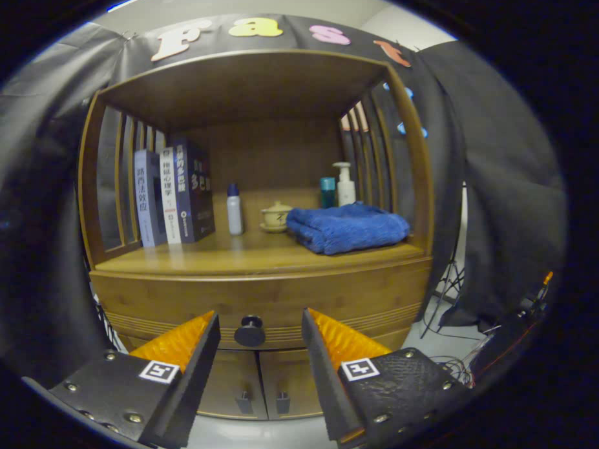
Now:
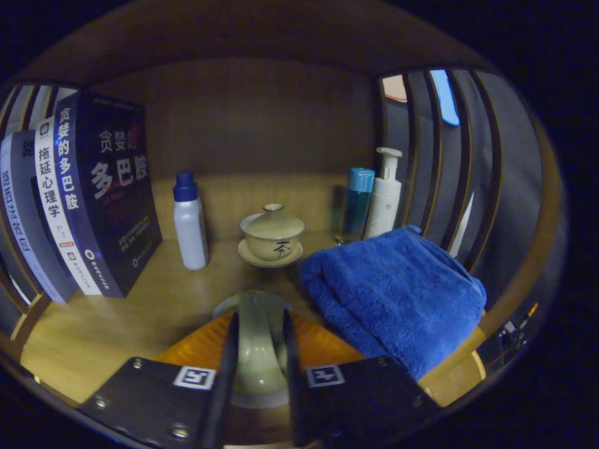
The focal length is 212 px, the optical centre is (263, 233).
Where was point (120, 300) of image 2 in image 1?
[191, 244]
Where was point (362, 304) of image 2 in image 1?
[304, 215]
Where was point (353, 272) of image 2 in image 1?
[304, 209]
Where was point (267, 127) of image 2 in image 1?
[275, 163]
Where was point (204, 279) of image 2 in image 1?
[240, 240]
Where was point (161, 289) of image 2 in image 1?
[216, 239]
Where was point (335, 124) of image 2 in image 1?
[314, 157]
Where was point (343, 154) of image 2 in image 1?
[321, 173]
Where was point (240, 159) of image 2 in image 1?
[262, 181]
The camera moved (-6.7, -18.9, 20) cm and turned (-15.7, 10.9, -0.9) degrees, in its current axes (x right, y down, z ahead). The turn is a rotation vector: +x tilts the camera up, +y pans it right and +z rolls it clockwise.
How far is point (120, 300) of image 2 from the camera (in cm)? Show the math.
Match in image 1: (191, 244)
Lens distortion: too large to triangulate
Estimated depth ~ 19.8 cm
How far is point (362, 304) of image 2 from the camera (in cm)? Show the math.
Match in image 1: (304, 215)
Lens distortion: too large to triangulate
Estimated depth ~ 13.5 cm
